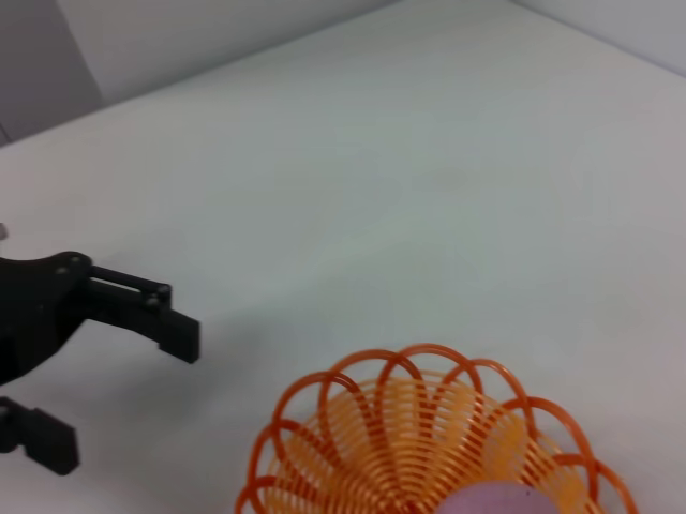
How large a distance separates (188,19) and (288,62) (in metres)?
0.11

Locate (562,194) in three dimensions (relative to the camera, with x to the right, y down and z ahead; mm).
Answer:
(132, -40, 404)

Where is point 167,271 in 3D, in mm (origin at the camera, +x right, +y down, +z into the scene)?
(-120, 8, 428)

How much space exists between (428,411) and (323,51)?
470 millimetres

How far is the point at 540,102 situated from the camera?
19.37 inches

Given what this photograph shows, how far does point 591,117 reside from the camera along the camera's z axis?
46.3 centimetres

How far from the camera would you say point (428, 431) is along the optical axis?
0.27 meters

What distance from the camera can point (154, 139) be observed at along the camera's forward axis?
0.58 m

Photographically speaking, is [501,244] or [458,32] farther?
[458,32]

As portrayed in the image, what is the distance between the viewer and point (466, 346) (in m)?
0.33

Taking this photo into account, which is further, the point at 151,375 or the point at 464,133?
the point at 464,133

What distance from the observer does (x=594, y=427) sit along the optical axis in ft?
0.92

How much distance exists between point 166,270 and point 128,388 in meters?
0.10

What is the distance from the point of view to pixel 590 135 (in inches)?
17.59

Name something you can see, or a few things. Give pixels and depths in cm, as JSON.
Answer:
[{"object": "basket", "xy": [418, 428], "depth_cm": 27.4}]

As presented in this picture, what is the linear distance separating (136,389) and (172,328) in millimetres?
81

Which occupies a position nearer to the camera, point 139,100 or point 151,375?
point 151,375

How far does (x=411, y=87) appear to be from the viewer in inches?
21.86
